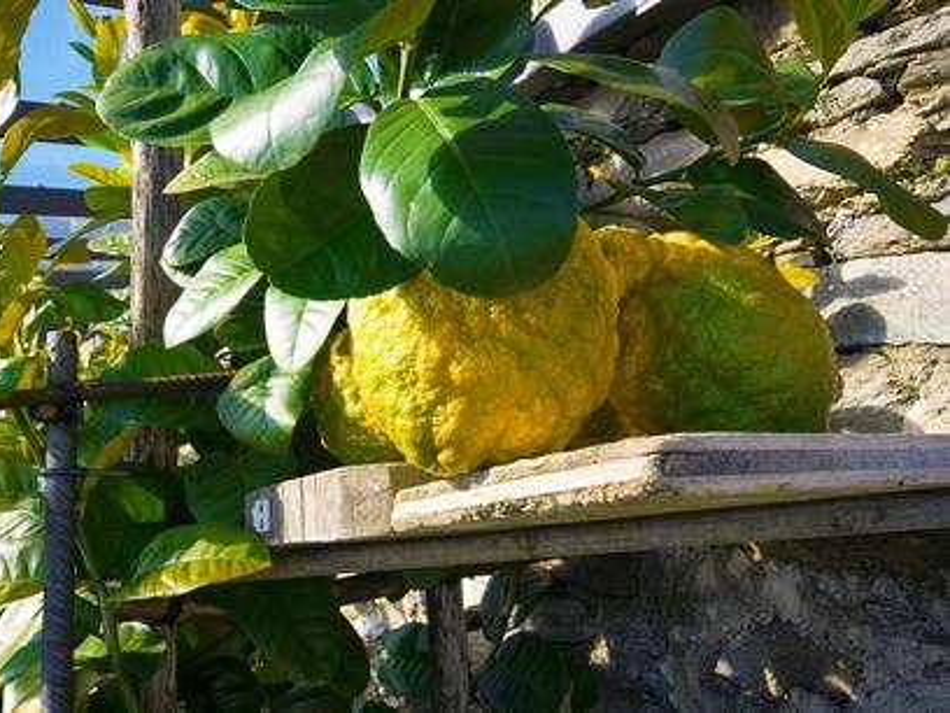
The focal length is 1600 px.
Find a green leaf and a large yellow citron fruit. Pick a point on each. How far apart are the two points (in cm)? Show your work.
Green leaf: at (199, 82), depth: about 80.9 cm
Large yellow citron fruit: at (487, 364), depth: about 70.9 cm
Gap across the image: about 20.1 cm
Depth gap = 80.9 - 70.9 = 10.0 cm
Total distance = sqrt(gap across the image^2 + depth gap^2) = sqrt(20.1^2 + 10.0^2) = 22.5 cm
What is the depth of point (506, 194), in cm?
67.1
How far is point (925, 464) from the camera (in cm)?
71.1
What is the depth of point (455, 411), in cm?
70.8
